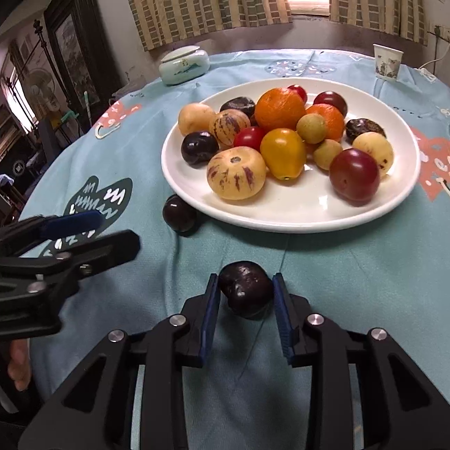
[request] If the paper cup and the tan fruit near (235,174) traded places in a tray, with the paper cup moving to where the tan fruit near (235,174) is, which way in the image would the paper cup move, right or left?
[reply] Left.
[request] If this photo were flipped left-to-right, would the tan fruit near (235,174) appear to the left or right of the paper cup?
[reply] Right.
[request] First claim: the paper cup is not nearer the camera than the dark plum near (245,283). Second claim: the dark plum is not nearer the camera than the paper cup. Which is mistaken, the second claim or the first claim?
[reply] The second claim.
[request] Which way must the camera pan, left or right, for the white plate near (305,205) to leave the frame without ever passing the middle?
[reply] Left.
